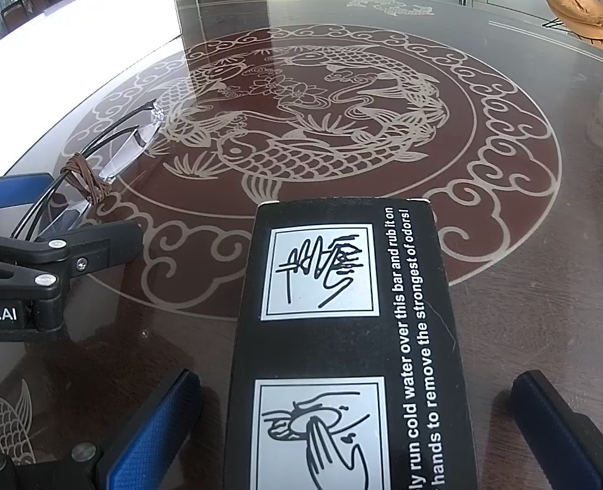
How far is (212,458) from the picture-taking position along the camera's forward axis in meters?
0.101

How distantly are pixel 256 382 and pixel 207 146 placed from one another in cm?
15.8

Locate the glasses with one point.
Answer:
(103, 168)

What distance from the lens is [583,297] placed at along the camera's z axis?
0.118m

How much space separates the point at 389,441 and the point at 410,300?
0.130 ft

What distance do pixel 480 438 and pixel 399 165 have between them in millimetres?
133

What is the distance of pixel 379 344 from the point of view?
89 millimetres

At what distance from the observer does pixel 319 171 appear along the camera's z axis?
180 millimetres

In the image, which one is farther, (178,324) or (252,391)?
(178,324)

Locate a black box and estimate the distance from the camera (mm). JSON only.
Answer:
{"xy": [348, 377], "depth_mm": 84}

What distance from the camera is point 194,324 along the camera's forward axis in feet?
0.436

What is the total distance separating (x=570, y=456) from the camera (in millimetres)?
58

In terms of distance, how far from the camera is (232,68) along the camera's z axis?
0.278m

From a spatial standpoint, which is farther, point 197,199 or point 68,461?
point 197,199

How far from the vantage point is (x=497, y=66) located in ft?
0.863

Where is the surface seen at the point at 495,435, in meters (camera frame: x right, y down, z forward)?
(0.060, 0.061, 0.093)

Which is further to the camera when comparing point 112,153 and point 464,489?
point 112,153

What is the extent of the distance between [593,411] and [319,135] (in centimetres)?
18.8

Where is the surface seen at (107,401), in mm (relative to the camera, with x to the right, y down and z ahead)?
(-75, 56, 115)
